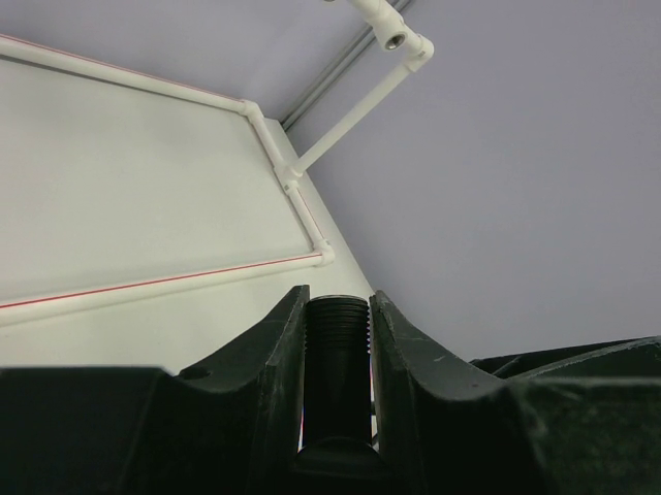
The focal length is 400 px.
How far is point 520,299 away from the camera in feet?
2.520

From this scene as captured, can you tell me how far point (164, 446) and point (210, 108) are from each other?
87.0cm

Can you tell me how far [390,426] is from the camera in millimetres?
83

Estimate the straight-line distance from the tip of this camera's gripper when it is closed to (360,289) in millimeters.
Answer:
719

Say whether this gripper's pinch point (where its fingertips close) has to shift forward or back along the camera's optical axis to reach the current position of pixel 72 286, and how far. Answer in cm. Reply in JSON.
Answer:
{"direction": "forward", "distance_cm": 30.4}

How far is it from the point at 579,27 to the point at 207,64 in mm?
667

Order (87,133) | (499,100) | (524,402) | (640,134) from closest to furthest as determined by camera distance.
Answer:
(524,402) → (87,133) → (640,134) → (499,100)

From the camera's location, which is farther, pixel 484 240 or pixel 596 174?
pixel 484 240

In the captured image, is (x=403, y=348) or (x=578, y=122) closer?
(x=403, y=348)

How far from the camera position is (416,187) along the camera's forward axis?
0.867m

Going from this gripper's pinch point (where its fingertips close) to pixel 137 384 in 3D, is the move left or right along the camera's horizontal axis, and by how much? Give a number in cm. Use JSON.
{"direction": "left", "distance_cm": 1.8}

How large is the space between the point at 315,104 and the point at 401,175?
0.981 feet

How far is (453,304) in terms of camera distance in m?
0.843

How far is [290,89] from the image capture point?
95.3 cm

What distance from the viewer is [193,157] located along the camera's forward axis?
2.325 feet

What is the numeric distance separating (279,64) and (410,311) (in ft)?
2.001

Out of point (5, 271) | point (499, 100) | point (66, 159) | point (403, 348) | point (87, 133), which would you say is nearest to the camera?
point (403, 348)

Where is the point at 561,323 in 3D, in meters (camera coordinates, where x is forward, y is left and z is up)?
(0.731, -0.412, -0.137)

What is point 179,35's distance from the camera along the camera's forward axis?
681 millimetres

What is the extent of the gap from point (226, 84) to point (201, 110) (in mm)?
88

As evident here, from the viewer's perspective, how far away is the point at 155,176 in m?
0.624

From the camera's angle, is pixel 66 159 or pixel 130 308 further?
pixel 66 159

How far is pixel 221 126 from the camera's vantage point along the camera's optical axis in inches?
32.05

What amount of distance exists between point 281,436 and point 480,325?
80.4cm

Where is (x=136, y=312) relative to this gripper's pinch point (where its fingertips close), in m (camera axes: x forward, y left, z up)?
(0.339, 0.243, -0.060)

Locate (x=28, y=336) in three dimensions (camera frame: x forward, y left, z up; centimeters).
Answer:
(39.8, 30.6, -8.8)

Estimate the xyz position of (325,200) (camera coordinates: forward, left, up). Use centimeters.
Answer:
(100.6, 2.5, 11.9)
